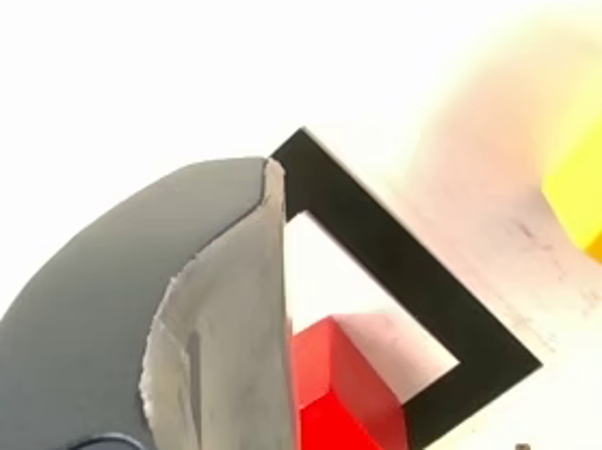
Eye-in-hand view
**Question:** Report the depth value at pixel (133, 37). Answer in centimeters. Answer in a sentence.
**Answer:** Along the camera's viewing axis, pixel (133, 37) is 22.5 cm out.

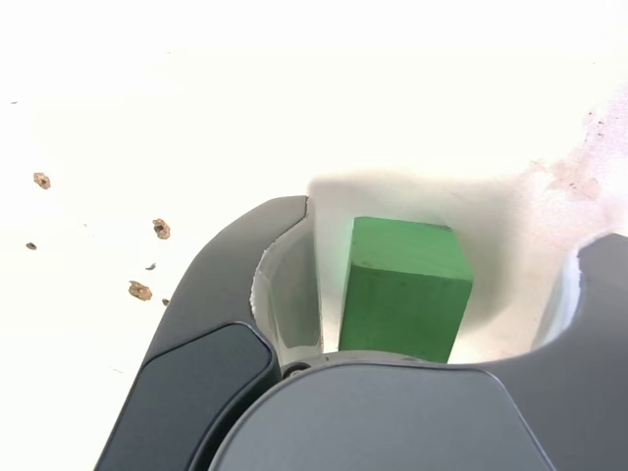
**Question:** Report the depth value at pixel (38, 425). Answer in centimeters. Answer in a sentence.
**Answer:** Along the camera's viewing axis, pixel (38, 425) is 25.4 cm out.

